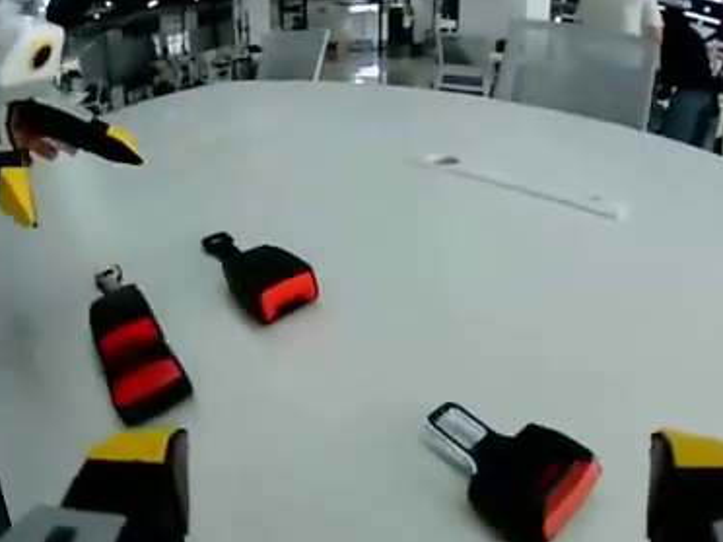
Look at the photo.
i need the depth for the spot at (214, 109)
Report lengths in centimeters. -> 103.2cm
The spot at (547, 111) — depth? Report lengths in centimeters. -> 89.1cm
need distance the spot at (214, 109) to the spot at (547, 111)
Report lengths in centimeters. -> 88.8cm
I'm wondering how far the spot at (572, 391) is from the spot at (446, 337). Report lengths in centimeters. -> 9.0cm
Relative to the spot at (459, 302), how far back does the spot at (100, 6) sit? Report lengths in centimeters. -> 397.4cm
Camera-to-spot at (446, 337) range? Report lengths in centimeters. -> 26.4cm
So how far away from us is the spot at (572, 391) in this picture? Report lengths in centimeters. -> 21.4cm
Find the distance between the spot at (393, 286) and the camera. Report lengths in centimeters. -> 31.5cm
